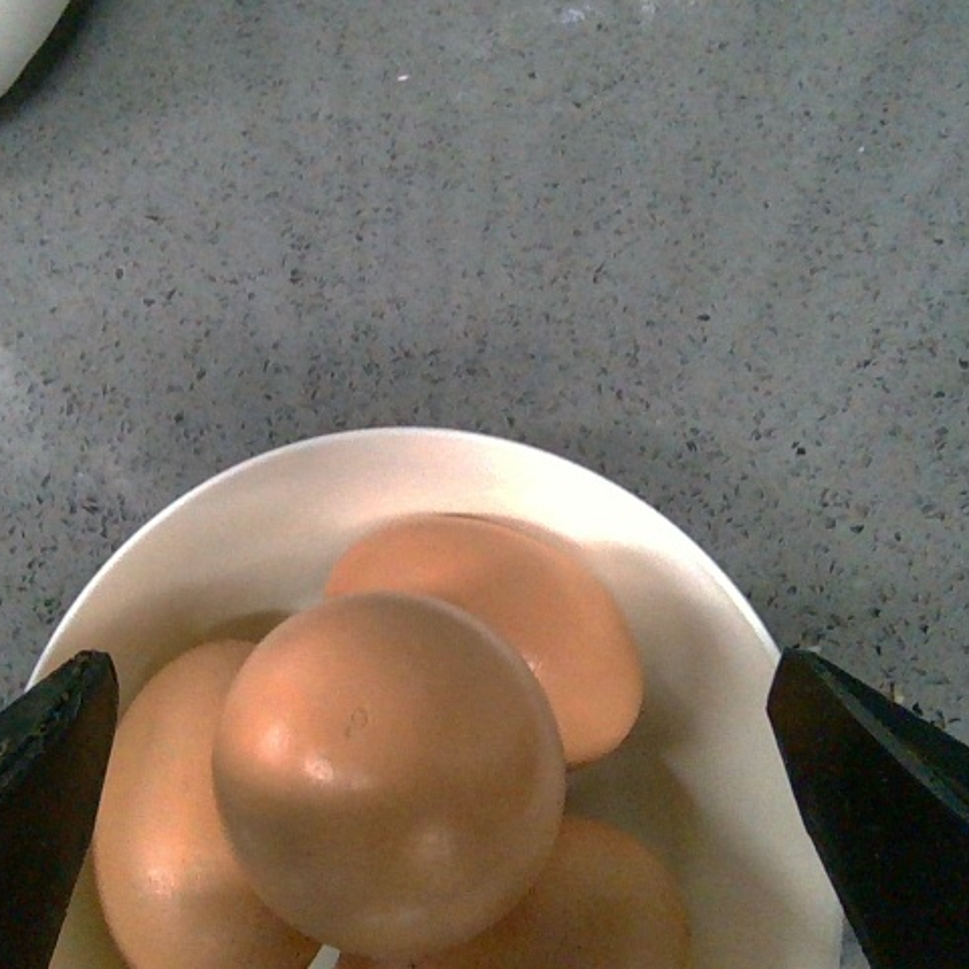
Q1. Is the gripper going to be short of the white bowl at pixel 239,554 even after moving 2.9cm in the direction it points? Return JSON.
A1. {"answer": true}

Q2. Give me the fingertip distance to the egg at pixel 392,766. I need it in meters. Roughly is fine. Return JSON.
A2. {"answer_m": 0.02}

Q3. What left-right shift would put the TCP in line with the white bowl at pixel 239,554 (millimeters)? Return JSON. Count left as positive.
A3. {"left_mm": 30}

